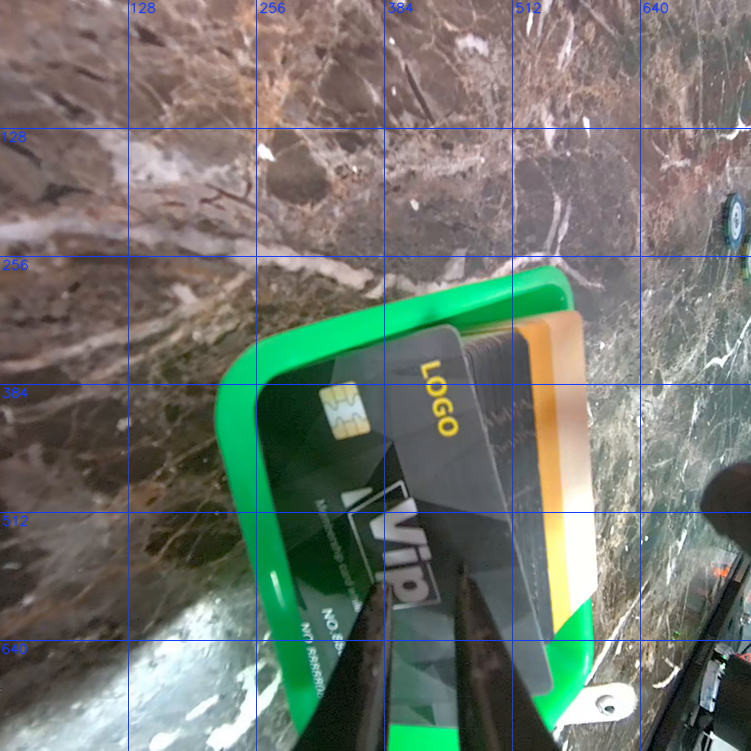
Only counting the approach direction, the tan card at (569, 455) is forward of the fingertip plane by 31 millimetres.
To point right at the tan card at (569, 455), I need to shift 43 millimetres to the right and 14 millimetres up.
